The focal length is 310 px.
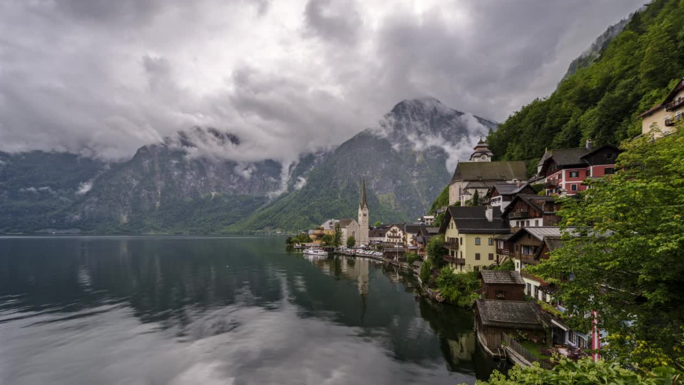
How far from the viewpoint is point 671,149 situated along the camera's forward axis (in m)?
15.7

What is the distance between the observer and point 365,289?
66.8m

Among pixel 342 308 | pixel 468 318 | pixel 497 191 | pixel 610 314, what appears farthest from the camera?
pixel 497 191

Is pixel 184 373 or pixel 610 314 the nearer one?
pixel 610 314

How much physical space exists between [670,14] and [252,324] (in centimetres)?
12295

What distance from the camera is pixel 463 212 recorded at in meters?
56.9

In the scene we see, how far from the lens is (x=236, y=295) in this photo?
6136 centimetres

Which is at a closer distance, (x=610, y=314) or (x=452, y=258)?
(x=610, y=314)

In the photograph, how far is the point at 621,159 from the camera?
19420 mm

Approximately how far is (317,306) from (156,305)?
28361 mm

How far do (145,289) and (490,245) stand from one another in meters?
71.3

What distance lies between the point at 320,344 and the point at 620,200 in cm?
3209

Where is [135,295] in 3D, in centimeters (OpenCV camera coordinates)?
(-4172, 2079, 6119)

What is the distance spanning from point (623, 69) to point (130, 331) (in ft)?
392

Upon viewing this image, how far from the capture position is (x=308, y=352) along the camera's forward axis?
34.3 metres

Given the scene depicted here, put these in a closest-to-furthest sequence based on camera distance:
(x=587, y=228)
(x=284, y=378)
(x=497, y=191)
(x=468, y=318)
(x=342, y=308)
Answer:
(x=587, y=228), (x=284, y=378), (x=468, y=318), (x=342, y=308), (x=497, y=191)

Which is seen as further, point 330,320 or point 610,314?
point 330,320

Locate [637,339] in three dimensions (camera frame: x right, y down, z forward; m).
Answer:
(13.02, 6.46, 13.80)

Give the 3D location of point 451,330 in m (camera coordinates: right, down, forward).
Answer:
(14.05, 17.77, 39.98)

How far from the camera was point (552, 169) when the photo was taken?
219ft

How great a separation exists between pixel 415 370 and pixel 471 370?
5.21m

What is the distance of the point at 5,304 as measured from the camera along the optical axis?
2143 inches

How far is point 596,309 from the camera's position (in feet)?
49.9
